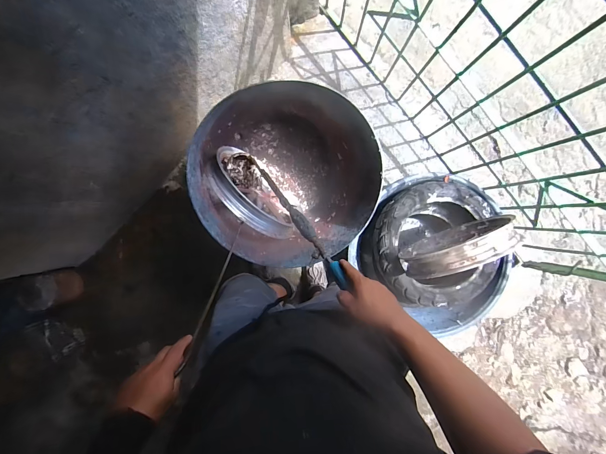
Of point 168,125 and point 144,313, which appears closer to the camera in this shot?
point 168,125

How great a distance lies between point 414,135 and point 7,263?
158.8 centimetres

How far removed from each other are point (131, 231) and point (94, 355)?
0.581m

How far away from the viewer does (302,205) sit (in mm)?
1238

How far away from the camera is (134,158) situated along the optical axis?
1.067 meters

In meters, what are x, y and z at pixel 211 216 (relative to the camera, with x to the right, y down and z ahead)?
(-0.264, -0.031, 0.892)

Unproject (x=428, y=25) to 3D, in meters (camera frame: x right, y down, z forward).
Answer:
(0.588, -0.945, 1.450)

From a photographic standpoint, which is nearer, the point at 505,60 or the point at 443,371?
the point at 443,371

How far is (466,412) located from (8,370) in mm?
1620

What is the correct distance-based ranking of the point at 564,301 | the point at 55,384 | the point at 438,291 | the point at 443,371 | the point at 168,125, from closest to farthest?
the point at 443,371
the point at 168,125
the point at 438,291
the point at 55,384
the point at 564,301

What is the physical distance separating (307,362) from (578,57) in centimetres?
199.8

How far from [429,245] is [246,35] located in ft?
3.306

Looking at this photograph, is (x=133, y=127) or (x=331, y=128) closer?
(x=133, y=127)

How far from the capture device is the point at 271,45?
1202 millimetres

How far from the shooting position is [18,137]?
651 millimetres

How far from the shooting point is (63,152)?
2.600 feet

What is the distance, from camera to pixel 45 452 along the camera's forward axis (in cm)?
141.9

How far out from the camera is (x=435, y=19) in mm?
1452

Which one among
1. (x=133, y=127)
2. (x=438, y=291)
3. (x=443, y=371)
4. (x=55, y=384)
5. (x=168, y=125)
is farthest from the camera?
(x=55, y=384)

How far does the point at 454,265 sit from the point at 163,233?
46.41 inches

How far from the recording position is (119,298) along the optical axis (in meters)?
1.364

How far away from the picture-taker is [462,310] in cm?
130.0

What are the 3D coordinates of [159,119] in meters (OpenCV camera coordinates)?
(-0.471, -0.354, 1.017)
